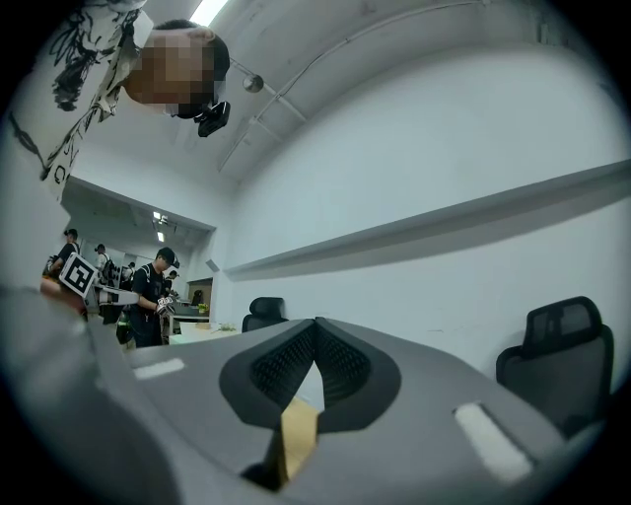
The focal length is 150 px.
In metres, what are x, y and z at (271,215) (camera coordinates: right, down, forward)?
(-0.400, -0.299, 1.304)

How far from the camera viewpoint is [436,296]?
0.540 metres

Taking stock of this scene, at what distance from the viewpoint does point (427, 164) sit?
0.542 metres

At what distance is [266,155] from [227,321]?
7.834 ft

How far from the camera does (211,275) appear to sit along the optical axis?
8.211 ft

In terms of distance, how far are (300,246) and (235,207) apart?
1810mm

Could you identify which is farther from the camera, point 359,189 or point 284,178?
point 284,178

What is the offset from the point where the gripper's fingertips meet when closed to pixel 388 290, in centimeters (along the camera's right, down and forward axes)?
(37.3, 15.7, 58.1)

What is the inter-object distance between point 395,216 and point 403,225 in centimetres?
7.5

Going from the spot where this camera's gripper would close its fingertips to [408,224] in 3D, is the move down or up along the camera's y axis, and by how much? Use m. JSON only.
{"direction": "up", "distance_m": 0.166}

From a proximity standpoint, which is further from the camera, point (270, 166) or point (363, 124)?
point (270, 166)

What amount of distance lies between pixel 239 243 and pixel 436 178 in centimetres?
188.3

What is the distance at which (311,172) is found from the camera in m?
1.080

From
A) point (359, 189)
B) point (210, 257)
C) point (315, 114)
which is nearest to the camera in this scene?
point (359, 189)

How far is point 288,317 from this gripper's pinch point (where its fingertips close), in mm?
1110

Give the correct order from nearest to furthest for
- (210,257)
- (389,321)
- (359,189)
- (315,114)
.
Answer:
1. (389,321)
2. (359,189)
3. (315,114)
4. (210,257)

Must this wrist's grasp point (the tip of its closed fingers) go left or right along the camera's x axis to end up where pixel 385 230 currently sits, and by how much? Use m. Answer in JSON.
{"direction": "right", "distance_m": 0.353}

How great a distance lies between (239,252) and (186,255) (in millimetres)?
5680

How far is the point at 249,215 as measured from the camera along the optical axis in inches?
65.11

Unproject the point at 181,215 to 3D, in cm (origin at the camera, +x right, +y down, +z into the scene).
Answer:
(-186.9, -46.1, 164.4)

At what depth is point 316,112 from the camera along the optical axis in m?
1.325

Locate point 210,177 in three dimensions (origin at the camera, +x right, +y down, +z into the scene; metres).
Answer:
(-1.733, -1.178, 2.019)

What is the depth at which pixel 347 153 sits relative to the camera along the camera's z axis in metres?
0.881

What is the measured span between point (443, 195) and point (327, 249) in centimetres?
69.4

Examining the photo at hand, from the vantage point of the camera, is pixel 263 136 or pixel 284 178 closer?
pixel 284 178

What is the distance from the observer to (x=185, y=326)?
1169 millimetres

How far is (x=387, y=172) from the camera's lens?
670 millimetres
